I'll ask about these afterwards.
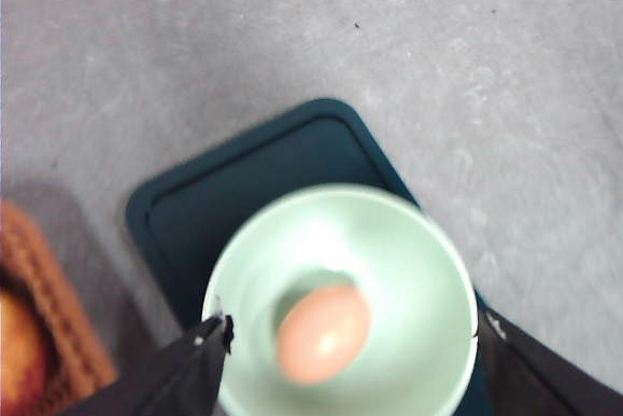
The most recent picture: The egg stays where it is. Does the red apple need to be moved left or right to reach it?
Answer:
right
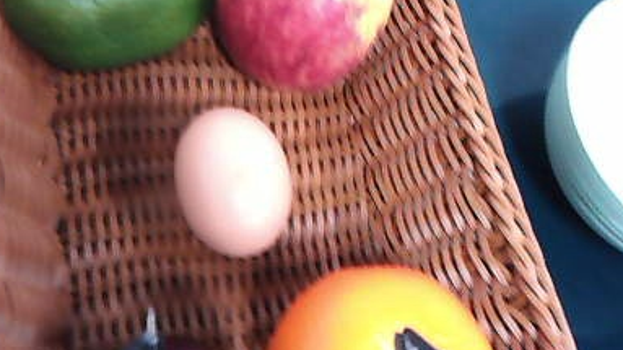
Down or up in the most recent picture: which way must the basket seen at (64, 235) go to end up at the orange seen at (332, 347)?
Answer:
down
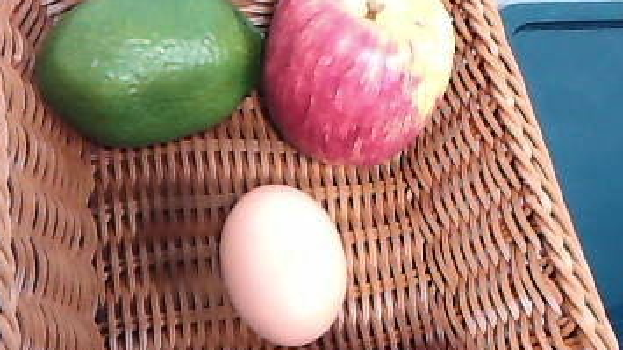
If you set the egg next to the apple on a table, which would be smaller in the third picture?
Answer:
the egg
